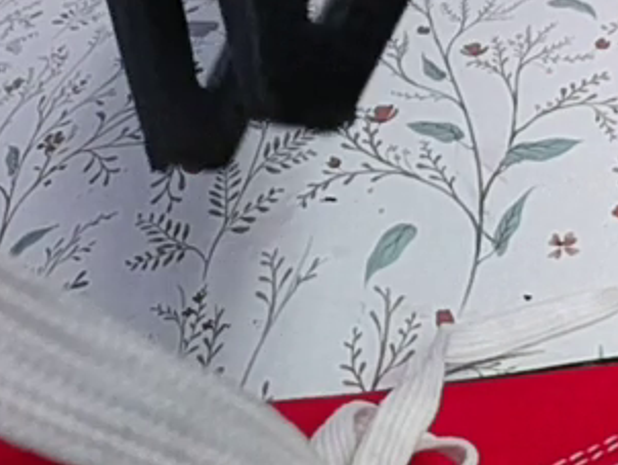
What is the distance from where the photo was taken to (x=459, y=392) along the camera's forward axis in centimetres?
14.4

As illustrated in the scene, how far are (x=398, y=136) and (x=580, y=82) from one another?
7.7 cm

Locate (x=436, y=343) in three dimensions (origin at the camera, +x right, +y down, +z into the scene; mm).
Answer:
(34, 30, 186)

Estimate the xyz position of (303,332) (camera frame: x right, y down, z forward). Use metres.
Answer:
(-0.002, 0.030, 0.208)

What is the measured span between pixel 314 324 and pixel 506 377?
0.243 ft

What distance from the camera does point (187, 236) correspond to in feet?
0.830

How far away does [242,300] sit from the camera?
8.81 inches

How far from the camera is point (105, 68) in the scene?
14.52 inches

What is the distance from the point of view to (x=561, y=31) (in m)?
0.288

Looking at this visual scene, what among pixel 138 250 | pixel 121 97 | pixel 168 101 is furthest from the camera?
pixel 121 97

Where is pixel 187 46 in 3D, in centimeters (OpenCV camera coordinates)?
(-2.1, -3.2, 11.7)

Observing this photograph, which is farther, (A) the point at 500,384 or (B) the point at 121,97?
(B) the point at 121,97

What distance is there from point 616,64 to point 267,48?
221 millimetres

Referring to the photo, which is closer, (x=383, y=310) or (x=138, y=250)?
(x=383, y=310)

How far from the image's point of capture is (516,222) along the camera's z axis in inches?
8.54

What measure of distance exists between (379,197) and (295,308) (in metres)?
0.053

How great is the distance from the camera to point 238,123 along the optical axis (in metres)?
0.121

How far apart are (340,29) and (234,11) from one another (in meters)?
0.016

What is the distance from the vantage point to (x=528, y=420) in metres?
0.133

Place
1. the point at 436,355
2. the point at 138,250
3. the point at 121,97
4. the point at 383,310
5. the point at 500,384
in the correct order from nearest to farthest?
the point at 500,384
the point at 436,355
the point at 383,310
the point at 138,250
the point at 121,97

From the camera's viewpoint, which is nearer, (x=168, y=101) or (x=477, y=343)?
(x=168, y=101)

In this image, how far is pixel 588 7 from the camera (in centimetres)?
29.6

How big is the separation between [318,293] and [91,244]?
0.099 metres
